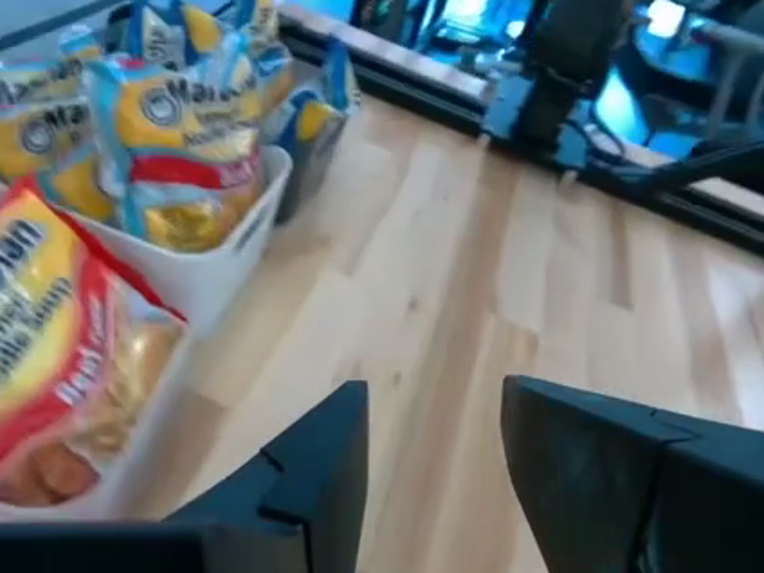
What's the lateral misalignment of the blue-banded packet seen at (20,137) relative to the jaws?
8.1 inches to the left
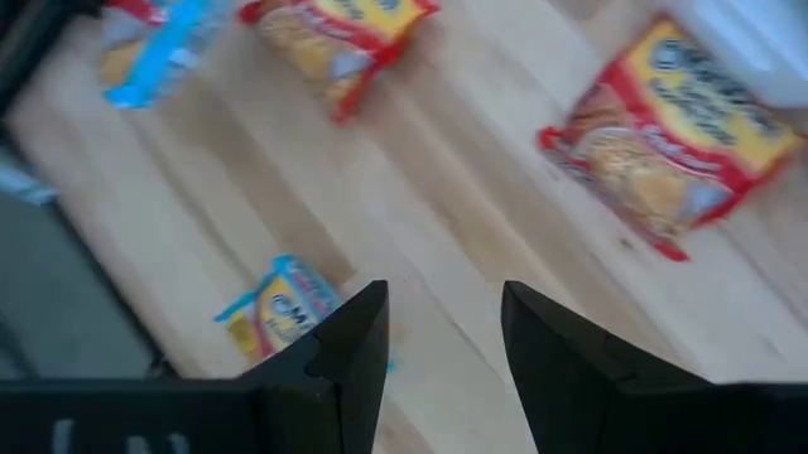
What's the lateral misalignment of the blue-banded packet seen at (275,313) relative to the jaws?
4.8 inches to the left
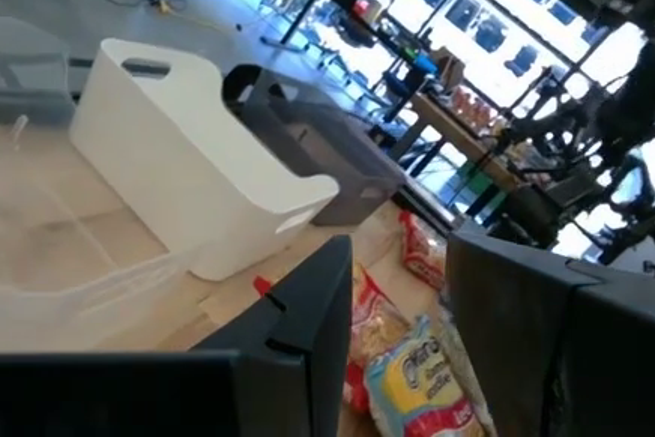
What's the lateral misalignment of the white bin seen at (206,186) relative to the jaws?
4.4 inches to the left
